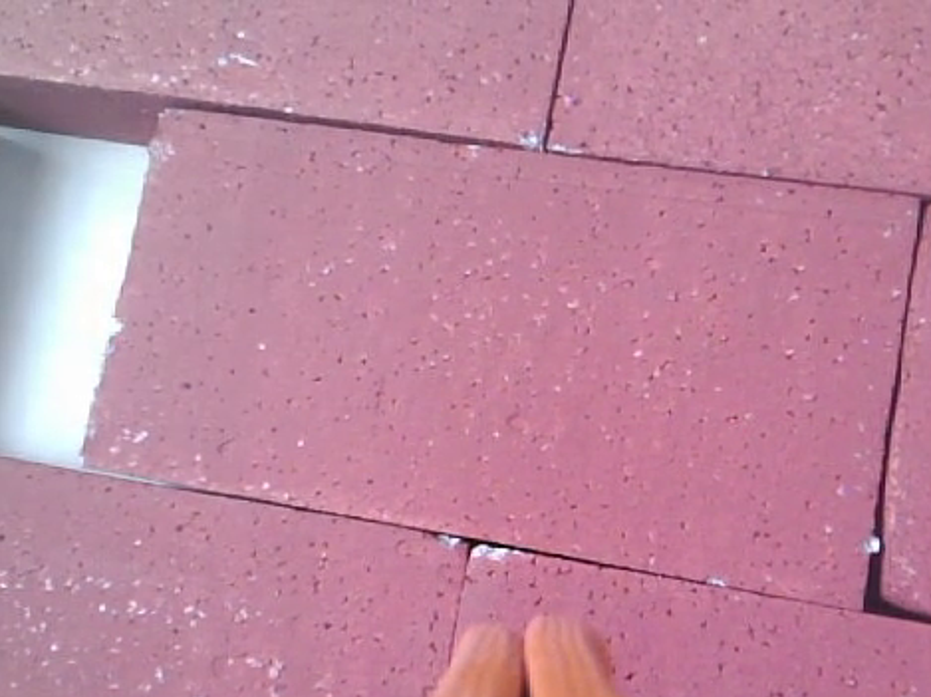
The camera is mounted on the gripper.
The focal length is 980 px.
Estimate the middle-row brick near <519, 358>'s real width, not how big it looks in the image. Answer in meters. Reply in plain English. -> To grasp the middle-row brick near <519, 358>, the gripper must open about 0.116 metres.
Tell me the actual length of the middle-row brick near <519, 358>. Answer in meters. Reply in plain English. -> The object referred to as the middle-row brick near <519, 358> is roughly 0.235 metres long.
If I'm looking through this camera, how far away is the middle-row brick near <519, 358>? Answer in meters. Reply in plain English. -> The range from the camera to the middle-row brick near <519, 358> is 0.291 metres.
